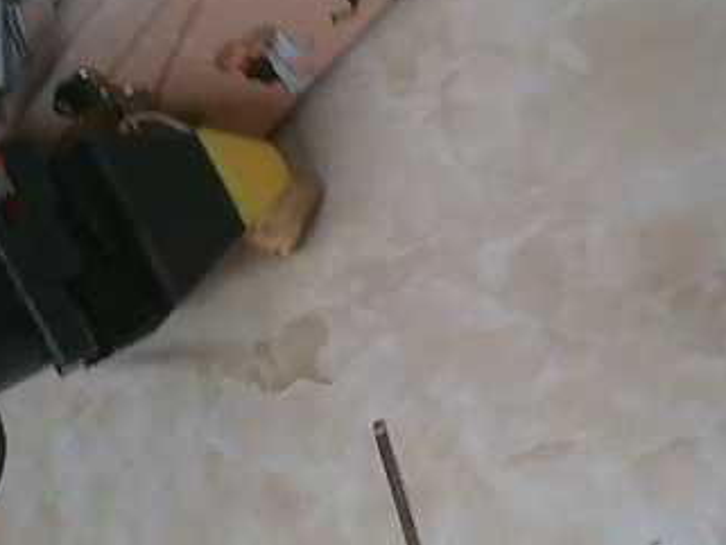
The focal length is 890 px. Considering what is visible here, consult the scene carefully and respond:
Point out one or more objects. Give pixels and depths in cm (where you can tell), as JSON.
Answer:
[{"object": "key", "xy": [408, 537]}, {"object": "brass padlock", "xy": [295, 213], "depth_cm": 33.1}]

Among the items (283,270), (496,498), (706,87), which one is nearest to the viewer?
(706,87)

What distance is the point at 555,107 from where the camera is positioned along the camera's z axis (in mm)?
271

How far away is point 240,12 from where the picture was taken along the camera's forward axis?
304 millimetres

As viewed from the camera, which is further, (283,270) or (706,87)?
(283,270)

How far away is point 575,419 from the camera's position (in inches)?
9.62

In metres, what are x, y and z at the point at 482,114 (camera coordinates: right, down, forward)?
(0.039, -0.051, 0.290)

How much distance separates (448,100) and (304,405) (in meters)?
0.119

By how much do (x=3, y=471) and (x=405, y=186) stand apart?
28.6 centimetres

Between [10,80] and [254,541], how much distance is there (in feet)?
0.583

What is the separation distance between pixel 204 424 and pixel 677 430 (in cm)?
19.9

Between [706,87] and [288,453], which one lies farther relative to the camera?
[288,453]

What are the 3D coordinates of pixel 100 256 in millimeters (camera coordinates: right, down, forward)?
(-80, -4, 280)

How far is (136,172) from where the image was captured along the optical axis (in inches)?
11.10

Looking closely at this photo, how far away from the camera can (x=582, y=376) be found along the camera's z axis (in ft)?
0.807

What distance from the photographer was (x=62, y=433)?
433 millimetres

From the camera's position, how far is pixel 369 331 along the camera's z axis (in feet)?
1.006

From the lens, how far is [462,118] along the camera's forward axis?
0.296 m
